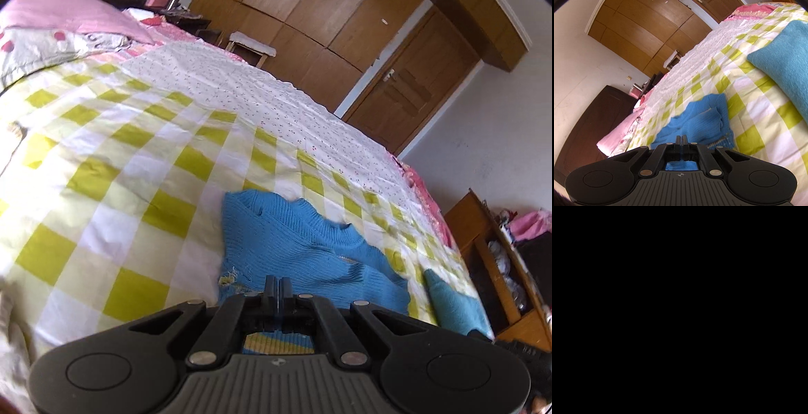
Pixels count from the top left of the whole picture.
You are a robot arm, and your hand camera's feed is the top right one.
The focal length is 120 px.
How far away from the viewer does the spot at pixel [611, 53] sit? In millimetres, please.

Depth: 2060 millimetres.

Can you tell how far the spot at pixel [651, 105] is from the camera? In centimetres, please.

Depth: 107.9 centimetres.

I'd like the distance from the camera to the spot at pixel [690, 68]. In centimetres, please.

Estimated at 78.1 centimetres.

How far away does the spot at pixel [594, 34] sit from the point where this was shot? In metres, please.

Close to 1.758 metres.

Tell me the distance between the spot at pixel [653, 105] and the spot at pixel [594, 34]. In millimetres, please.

Estimated: 2563 millimetres.

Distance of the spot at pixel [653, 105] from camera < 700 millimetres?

no

